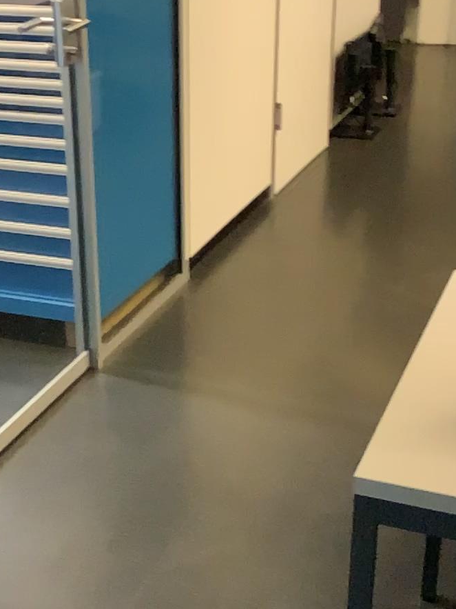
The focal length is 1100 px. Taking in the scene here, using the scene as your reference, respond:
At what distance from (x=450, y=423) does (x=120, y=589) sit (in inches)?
43.4

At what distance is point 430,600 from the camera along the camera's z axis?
2.31 meters

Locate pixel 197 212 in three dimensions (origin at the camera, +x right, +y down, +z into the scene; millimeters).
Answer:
(-117, -352, 4220)

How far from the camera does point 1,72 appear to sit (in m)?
3.24

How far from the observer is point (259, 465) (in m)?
2.84

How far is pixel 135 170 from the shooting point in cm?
368

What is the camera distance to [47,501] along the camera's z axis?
2670mm

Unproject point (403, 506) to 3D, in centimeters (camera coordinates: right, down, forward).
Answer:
(22, 25, 138)

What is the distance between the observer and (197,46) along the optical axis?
3.98 meters

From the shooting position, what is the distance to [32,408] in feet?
9.90

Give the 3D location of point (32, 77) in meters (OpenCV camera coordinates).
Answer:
(-0.57, -0.66, 3.22)

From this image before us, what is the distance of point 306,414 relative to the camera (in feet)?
10.1

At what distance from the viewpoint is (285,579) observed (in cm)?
240
